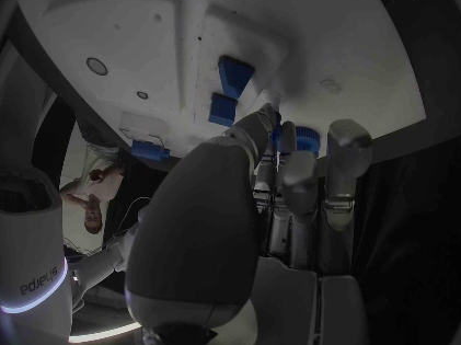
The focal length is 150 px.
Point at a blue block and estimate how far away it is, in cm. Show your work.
Location: (235, 75)
Edges: (225, 94), (238, 61)
Size in the image = √((238 − 225)² + (94 − 61)²) = 35 px
Physical size ≈ 2.0 cm
Distance = focal length × physical size / size in the image = 150 × 2.0 / 35 = 8.6 cm
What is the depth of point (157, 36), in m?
0.07
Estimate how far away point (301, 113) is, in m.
0.14
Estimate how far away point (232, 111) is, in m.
0.12
